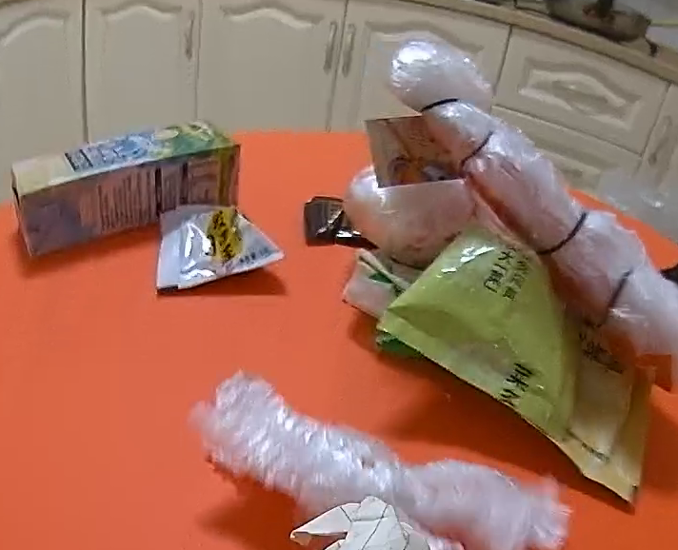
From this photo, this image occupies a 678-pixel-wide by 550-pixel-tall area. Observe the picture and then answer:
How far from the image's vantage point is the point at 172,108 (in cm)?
184.1

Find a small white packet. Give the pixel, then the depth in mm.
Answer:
[218,249], 343 mm

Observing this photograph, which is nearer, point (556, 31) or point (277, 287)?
point (277, 287)

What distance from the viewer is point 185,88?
5.911 feet

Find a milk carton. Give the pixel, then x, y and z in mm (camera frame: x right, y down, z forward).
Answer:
[128, 185], at (-127, -61, 362)

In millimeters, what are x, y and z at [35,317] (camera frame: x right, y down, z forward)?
(-157, 13, 294)

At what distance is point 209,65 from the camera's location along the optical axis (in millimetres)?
1745

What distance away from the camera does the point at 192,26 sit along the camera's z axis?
5.569 ft

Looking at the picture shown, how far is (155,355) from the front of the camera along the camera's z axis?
0.28m

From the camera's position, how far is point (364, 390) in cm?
26.7

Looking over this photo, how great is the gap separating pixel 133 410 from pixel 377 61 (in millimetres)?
1523

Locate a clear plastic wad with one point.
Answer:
[368, 468]

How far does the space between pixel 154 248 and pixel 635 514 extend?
294 mm

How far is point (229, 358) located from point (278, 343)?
2.5cm

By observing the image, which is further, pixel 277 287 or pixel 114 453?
pixel 277 287

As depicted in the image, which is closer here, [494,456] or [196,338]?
[494,456]

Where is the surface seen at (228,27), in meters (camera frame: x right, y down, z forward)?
(-0.318, -0.744, 1.674)

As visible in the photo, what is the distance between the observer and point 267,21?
164.0cm

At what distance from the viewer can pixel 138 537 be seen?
7.57 inches

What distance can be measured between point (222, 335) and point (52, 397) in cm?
8.6
